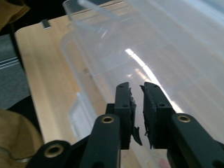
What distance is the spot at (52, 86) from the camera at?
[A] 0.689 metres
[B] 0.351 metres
B
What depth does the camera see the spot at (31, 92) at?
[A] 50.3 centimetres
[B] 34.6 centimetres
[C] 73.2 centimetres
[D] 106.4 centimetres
B
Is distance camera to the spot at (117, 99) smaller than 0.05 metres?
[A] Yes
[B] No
B
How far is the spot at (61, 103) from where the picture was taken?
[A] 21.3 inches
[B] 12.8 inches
B
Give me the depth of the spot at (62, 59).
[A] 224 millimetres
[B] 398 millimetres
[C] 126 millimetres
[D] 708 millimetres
B
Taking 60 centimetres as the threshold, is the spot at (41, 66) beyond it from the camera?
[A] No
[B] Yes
A
